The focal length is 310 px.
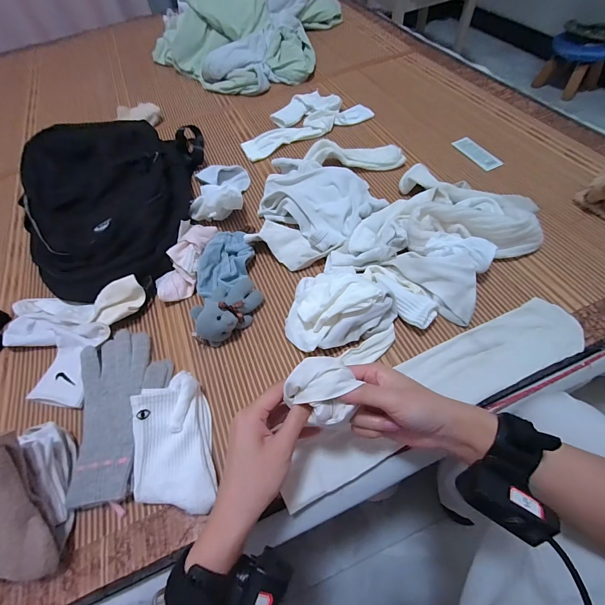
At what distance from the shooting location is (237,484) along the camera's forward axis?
0.255 metres

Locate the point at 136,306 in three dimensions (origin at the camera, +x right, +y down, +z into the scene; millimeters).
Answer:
(-258, 6, 481)

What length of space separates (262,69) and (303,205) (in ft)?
1.909

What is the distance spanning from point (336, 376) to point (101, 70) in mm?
1263

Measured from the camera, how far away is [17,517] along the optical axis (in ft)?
0.995

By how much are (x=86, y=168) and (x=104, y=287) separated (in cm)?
31.6

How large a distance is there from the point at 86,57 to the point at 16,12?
0.701 meters

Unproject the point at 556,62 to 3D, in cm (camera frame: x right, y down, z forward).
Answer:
(130.0, -123.0, 158.7)

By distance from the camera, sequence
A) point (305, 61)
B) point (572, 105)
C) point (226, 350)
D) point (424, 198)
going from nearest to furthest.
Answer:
point (226, 350) → point (424, 198) → point (305, 61) → point (572, 105)

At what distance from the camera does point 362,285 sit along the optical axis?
1.316 ft

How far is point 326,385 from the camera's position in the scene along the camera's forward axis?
0.275 m

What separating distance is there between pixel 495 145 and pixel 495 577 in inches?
28.35

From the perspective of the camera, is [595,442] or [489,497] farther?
[595,442]

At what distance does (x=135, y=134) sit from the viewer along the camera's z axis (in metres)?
0.676

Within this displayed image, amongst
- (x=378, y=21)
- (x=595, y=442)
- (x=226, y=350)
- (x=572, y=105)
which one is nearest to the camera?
(x=595, y=442)

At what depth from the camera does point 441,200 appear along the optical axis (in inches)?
21.11

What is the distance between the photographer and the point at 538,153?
61.3cm

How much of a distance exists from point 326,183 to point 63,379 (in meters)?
0.514

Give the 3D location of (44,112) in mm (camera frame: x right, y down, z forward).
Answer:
(-735, -541, 884)

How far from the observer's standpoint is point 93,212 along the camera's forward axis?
23.17 inches

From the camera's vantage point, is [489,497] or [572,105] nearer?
[489,497]

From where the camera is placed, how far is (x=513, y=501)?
0.244m

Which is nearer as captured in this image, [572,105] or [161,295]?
[161,295]
